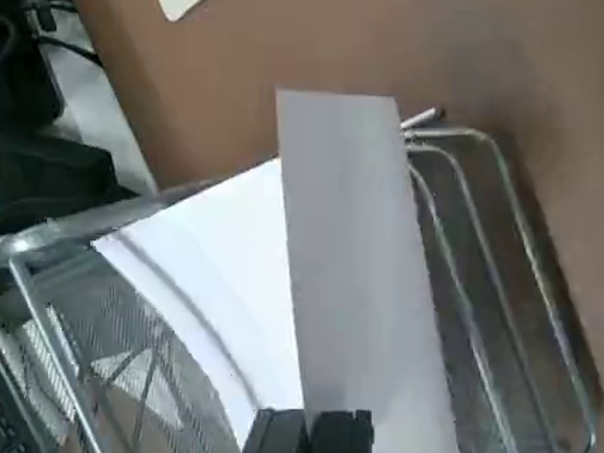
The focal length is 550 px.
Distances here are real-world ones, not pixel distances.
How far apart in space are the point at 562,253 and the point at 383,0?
0.756ft

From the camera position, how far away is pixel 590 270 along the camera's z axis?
1.237 ft

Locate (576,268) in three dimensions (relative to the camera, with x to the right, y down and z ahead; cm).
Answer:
(20.1, 3.0, 38.1)

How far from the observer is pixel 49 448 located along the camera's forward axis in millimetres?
422

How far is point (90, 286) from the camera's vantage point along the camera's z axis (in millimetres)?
374

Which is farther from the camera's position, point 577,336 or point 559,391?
point 577,336

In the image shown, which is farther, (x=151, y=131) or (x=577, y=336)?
(x=151, y=131)

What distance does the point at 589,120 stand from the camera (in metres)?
0.36

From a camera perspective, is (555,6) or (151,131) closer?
(555,6)

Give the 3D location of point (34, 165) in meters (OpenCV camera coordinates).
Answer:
(-0.253, -0.057, 0.544)

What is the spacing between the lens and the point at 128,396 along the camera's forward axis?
15.77 inches

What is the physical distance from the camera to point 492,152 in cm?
36.1

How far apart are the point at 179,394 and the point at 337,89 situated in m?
0.26

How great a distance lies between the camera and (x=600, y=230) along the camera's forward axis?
0.37 metres

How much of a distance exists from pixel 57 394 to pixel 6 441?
10.7cm

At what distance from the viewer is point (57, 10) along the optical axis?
58.4cm

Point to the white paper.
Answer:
(372, 291)

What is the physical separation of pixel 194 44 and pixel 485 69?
0.26 m
